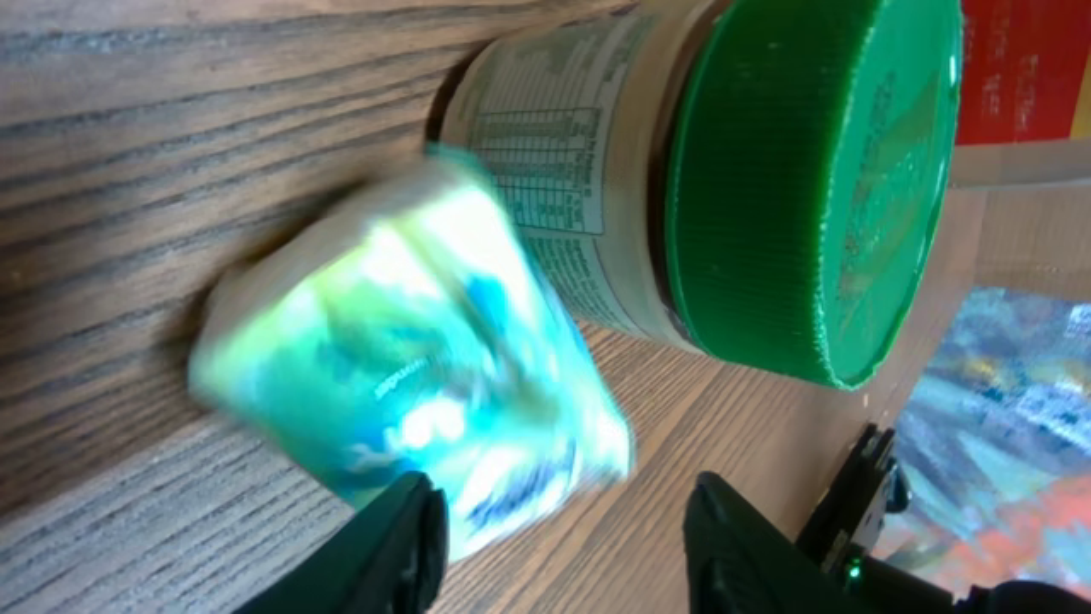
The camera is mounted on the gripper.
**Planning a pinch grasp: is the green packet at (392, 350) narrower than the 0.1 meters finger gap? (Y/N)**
Y

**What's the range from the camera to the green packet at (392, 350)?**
9.1 centimeters

